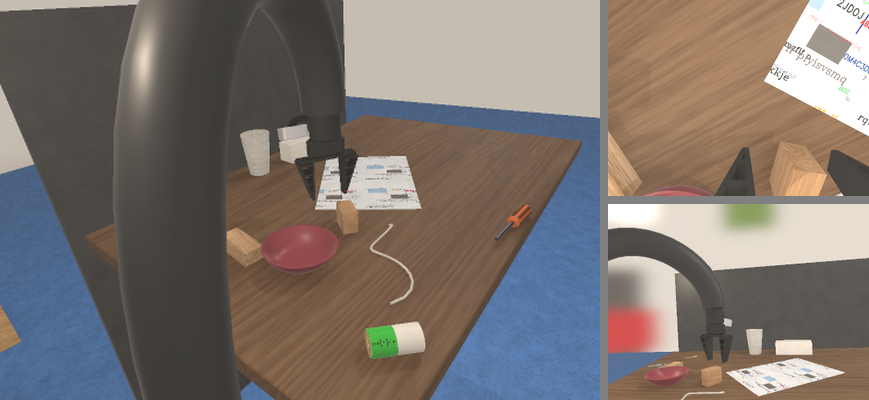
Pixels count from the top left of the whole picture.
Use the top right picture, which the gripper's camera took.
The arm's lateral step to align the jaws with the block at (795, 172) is 1 centimetre to the right.
